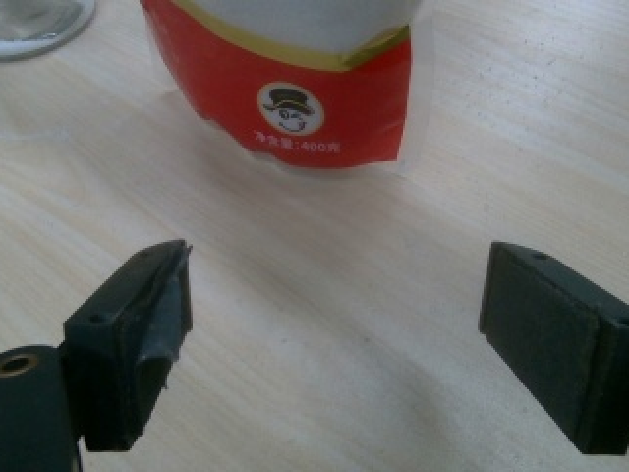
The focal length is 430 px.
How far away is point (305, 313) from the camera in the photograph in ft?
0.47

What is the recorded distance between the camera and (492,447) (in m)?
0.12

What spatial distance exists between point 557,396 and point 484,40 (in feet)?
0.65

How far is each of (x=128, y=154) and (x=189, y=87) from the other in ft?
0.15

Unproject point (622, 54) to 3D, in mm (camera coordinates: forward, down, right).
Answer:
(214, -89, 150)

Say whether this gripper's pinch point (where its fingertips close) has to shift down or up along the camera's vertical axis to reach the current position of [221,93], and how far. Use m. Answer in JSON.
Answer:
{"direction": "up", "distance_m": 0.056}

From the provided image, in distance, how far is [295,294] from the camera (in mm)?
148

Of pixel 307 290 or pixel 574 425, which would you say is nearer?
pixel 574 425

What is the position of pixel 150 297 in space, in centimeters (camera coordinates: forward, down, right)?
(7.2, 1.1, -2.8)

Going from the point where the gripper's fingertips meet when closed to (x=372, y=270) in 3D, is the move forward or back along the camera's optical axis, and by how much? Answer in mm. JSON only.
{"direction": "forward", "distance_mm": 40}

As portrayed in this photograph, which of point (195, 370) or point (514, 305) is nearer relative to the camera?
point (514, 305)

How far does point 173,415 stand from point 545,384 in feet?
0.33

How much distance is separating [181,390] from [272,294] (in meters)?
0.04

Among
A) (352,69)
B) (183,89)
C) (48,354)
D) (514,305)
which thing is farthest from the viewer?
(183,89)

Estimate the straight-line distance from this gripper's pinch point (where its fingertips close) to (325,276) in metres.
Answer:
0.04

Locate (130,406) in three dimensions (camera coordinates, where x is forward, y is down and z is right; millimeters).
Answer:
(64, 26, -28)

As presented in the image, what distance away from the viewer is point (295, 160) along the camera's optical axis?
16.0 centimetres

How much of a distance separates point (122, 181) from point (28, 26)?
0.14m

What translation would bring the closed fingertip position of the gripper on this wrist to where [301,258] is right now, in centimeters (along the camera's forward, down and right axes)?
(4.3, 0.2, -0.9)

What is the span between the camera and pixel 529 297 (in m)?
0.08

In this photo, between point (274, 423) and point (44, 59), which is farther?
point (44, 59)

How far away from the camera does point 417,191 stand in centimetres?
17.0

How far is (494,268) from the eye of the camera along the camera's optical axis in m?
0.10

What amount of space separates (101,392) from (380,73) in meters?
0.10

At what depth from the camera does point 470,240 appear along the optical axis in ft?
0.52

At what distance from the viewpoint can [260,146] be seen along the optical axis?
0.524 feet

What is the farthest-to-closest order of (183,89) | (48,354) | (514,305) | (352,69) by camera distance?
(183,89) > (352,69) > (514,305) > (48,354)
